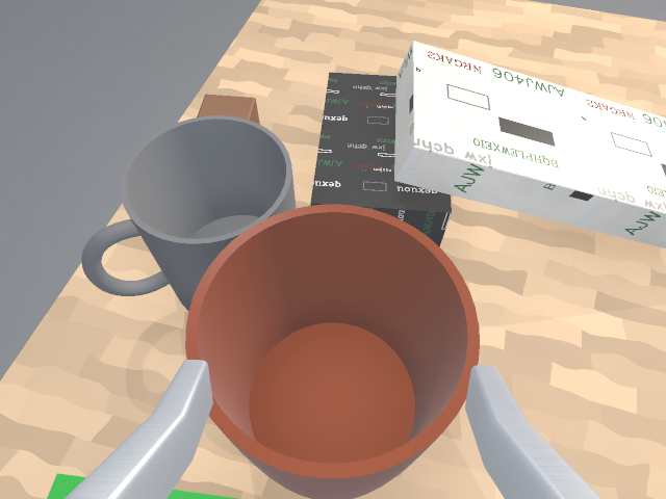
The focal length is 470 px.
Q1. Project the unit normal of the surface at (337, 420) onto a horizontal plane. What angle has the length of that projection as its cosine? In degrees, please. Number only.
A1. 90

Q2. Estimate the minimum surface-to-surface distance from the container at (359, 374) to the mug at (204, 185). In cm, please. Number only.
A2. 1.3

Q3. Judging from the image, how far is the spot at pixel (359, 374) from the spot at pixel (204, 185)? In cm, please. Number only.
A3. 16.2

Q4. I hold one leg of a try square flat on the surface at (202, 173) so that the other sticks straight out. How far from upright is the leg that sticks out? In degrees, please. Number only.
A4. 90

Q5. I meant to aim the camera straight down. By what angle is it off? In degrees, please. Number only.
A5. 33

